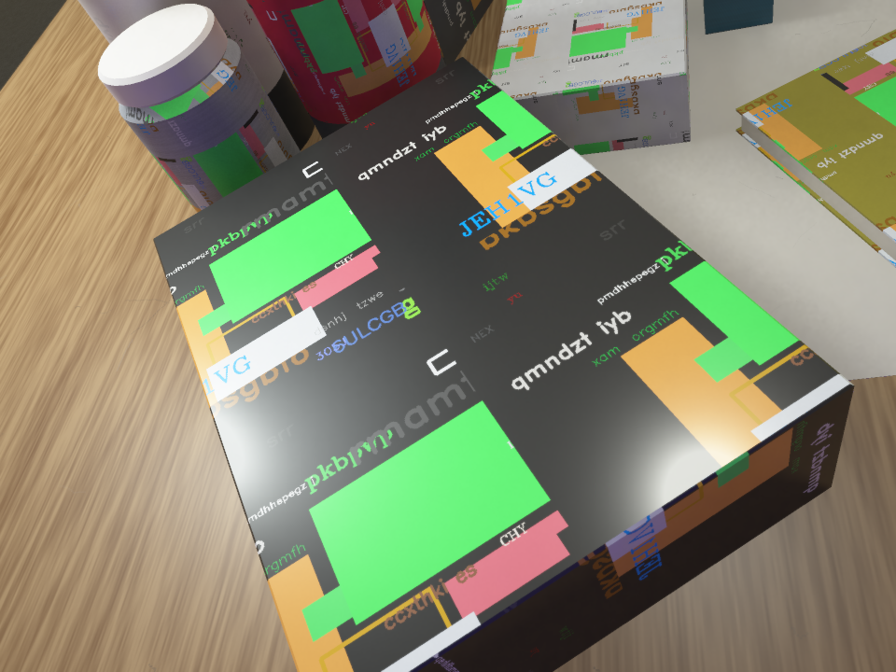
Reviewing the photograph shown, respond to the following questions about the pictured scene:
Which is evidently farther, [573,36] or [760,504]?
[573,36]

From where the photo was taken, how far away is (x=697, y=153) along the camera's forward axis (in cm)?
33.5

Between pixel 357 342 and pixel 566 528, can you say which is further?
pixel 357 342

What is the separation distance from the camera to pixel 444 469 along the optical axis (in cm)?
20.7

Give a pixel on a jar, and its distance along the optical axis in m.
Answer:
[195, 103], 0.317 m

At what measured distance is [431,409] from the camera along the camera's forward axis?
0.22m

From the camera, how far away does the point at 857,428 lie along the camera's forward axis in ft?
0.79

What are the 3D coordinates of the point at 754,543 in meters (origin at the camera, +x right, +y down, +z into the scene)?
(0.095, 0.065, 0.230)

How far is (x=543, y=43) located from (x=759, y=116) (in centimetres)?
10.6

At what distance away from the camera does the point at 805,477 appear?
0.21m

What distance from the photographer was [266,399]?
0.795 ft

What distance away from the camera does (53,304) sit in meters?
0.42

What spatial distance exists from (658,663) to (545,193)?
15.5 centimetres

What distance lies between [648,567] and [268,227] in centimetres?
19.1

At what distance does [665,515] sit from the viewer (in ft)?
0.61

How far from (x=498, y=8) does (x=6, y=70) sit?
2.65 metres

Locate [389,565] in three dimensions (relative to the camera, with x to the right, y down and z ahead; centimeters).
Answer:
(-1.5, 6.0, 19.5)

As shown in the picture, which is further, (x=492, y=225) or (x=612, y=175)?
(x=612, y=175)
